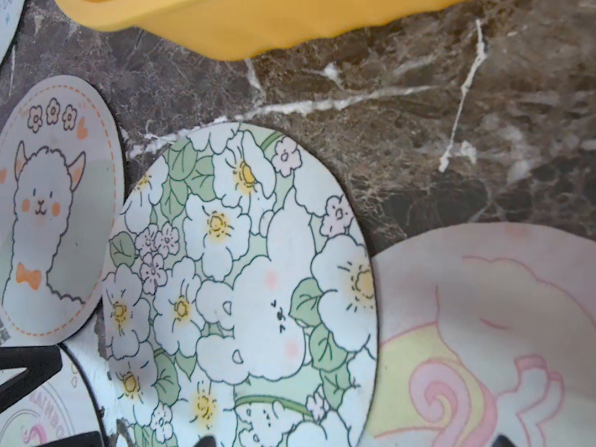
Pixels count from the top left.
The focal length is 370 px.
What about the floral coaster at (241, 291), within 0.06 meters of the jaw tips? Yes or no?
No.
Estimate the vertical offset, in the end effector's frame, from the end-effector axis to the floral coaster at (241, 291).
Down by 0.029 meters.
